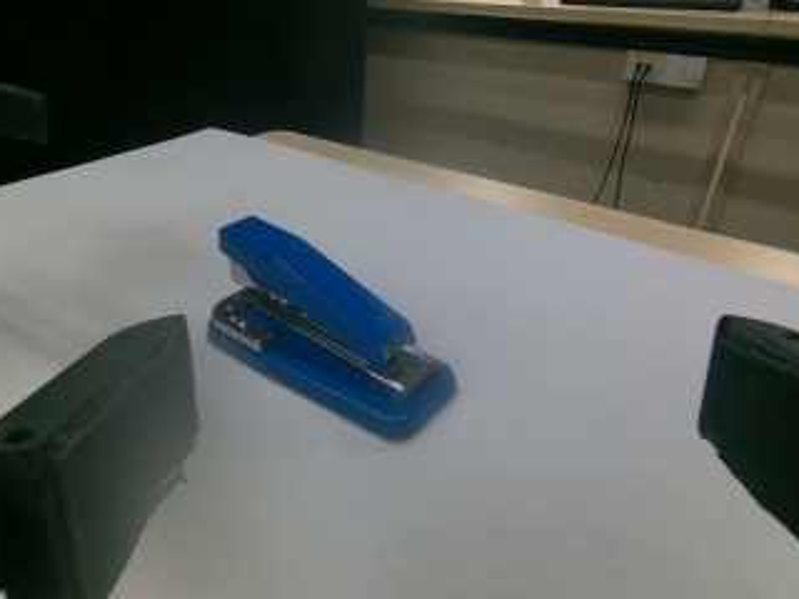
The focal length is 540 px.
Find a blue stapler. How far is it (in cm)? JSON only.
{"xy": [305, 328], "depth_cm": 26.0}
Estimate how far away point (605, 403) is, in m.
0.25
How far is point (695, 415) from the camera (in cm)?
24.4
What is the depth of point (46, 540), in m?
0.06
